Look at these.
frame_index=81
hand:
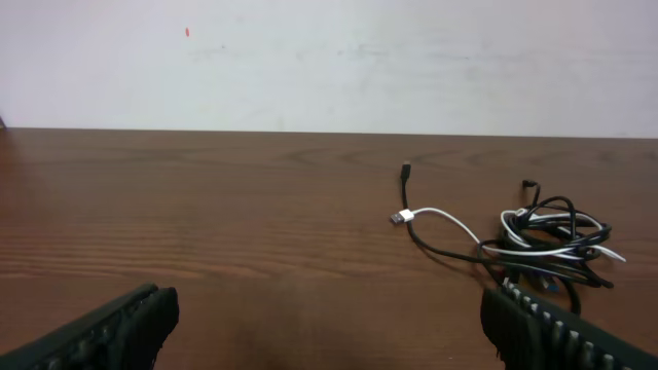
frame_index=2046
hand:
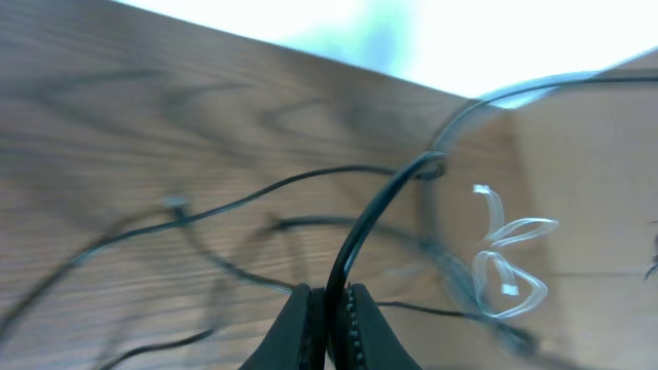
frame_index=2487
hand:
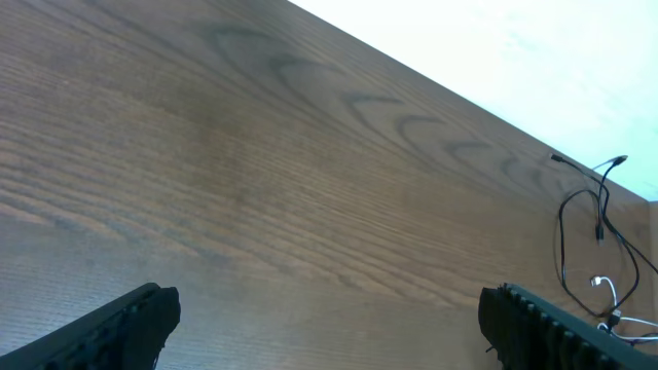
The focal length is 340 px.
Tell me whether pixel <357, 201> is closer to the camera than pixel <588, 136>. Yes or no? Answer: Yes.
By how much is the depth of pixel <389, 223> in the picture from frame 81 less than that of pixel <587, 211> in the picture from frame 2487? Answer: 320 millimeters.
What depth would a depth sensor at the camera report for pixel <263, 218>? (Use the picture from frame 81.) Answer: ~393 millimeters.
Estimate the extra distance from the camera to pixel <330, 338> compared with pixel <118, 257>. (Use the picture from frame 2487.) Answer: ~85 millimeters.
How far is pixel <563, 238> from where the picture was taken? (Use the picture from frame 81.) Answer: ~373 millimeters.
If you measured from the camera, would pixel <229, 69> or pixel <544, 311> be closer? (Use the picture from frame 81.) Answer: Pixel <544, 311>.
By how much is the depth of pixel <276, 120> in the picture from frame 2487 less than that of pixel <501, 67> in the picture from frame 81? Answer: 148 millimeters.
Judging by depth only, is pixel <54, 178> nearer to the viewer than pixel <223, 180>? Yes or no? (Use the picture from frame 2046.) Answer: Yes.
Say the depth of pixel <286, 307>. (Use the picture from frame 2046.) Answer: ~76 millimeters.
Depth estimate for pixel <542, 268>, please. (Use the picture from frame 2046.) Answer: ~747 millimeters.
